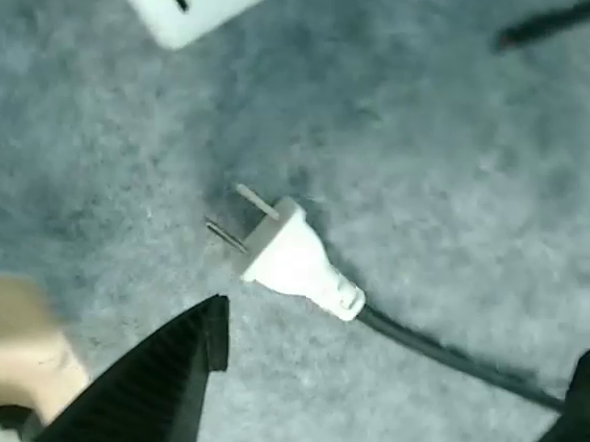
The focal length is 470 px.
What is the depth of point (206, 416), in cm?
15.7
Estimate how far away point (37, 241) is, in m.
0.13
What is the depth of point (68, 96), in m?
0.12
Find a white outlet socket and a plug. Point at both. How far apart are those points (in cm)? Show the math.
White outlet socket: at (183, 1), depth ≈ 9.2 cm
Plug: at (282, 256), depth ≈ 12.4 cm
Gap in the image plane ≈ 5.6 cm
Depth gap = 12.4 − 9.2 = 3.2 cm
Total distance = √(gap in the image plane² + depth gap²) = √(5.6² + 3.2²) = 6.4 cm
